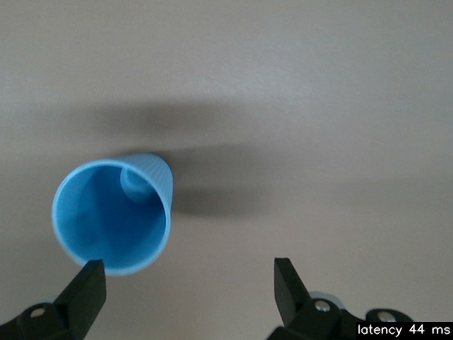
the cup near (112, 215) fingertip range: 13.6 centimetres
